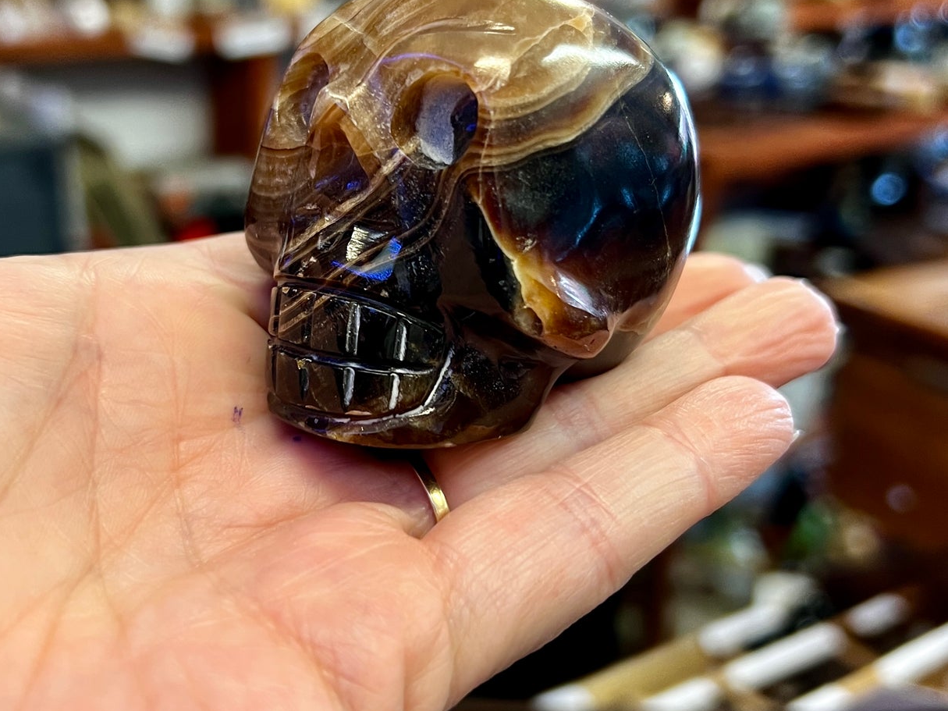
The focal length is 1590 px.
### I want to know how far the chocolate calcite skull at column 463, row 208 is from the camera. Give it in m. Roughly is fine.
0.20

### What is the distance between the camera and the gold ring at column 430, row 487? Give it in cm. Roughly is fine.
20

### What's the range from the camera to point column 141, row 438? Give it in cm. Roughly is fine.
21

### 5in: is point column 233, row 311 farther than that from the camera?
yes

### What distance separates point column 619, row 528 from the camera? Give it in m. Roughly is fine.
0.19

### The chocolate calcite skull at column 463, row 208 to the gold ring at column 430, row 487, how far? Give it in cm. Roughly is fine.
4

